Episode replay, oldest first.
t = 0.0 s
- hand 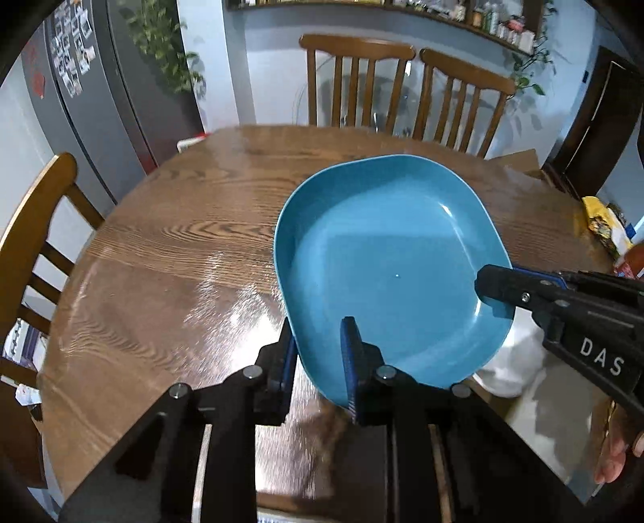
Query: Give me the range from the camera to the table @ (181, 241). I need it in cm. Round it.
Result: About 28 cm.
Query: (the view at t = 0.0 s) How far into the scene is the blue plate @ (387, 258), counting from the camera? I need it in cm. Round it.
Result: About 14 cm.
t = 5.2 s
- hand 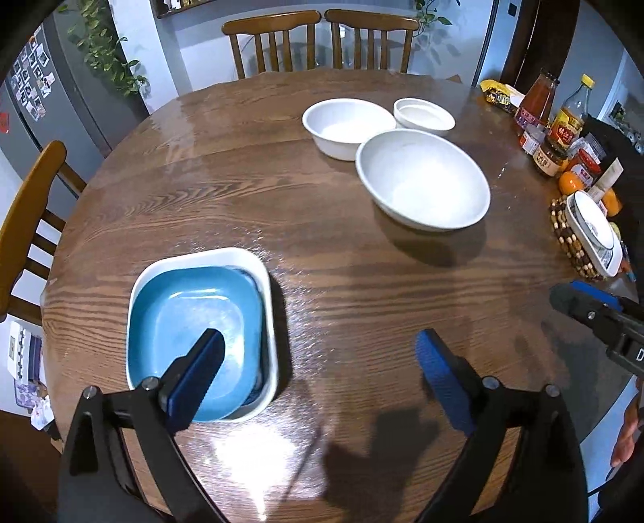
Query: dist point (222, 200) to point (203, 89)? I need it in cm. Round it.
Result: About 46 cm.
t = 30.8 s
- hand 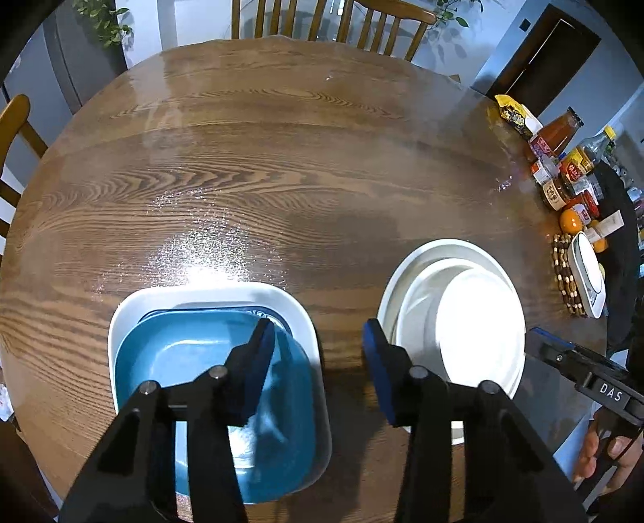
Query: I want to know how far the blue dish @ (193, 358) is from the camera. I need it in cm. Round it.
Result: About 14 cm.
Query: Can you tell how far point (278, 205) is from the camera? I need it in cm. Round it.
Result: About 21 cm.
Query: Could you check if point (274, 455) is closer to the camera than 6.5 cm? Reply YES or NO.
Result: NO.
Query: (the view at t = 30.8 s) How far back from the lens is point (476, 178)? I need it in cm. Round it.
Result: About 29 cm.
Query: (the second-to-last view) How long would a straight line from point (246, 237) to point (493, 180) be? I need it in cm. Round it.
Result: About 35 cm.
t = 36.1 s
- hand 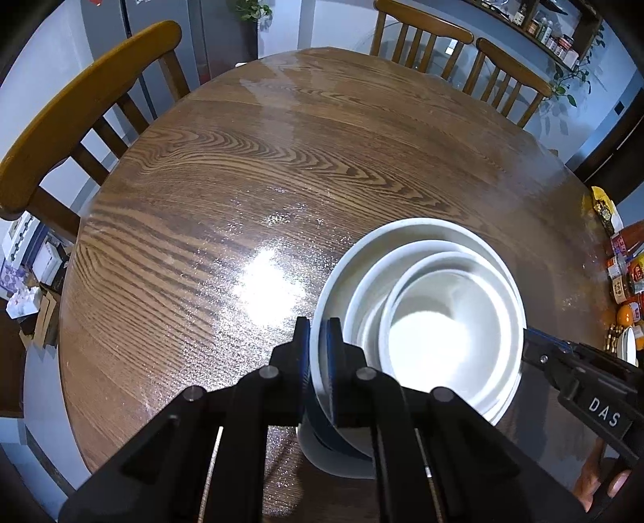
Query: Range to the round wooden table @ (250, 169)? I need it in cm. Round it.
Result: About 23 cm.
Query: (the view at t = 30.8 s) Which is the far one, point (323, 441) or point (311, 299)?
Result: Point (311, 299).
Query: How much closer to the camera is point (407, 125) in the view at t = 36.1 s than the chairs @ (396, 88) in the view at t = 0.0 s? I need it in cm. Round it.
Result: 47 cm.
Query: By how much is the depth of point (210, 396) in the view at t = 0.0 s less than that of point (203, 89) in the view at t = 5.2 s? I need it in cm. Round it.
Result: 40 cm.
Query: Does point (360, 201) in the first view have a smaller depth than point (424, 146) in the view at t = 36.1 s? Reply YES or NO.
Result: YES.
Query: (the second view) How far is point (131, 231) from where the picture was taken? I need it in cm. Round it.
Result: About 26 cm.
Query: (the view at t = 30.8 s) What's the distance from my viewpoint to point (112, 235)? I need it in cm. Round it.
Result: About 16 cm.
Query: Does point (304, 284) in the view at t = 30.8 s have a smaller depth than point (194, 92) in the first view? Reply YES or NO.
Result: YES.
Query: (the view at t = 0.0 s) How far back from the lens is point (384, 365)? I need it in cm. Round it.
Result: About 8 cm.
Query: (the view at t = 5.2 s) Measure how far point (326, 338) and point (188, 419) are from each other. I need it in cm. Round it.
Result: About 14 cm.
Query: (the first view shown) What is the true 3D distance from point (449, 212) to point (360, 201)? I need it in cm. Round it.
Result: About 6 cm.
